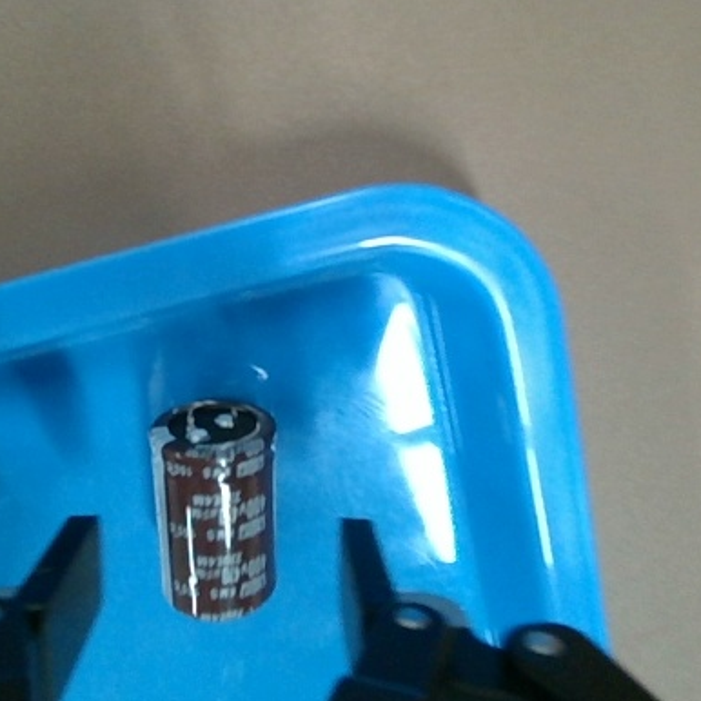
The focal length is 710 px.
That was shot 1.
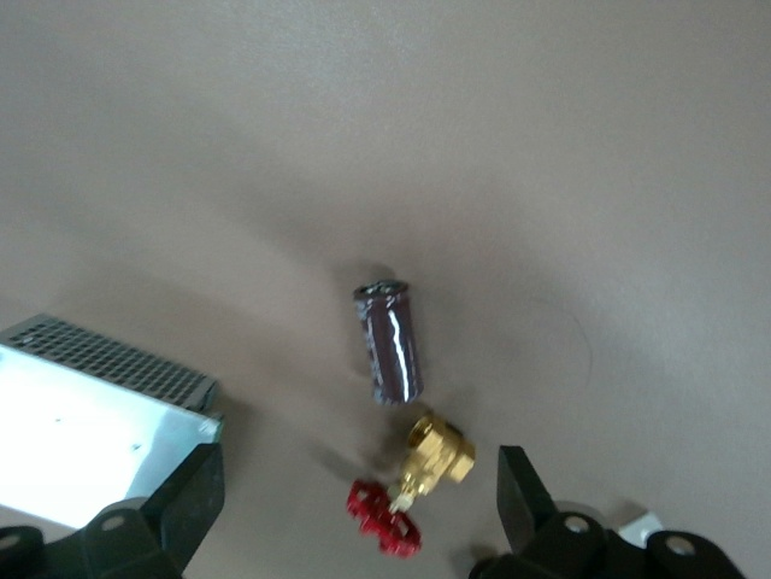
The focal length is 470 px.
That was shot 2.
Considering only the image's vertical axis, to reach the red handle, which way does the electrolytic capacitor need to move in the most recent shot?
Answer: down
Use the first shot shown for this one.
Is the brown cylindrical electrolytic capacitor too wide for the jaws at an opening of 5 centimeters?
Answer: No.
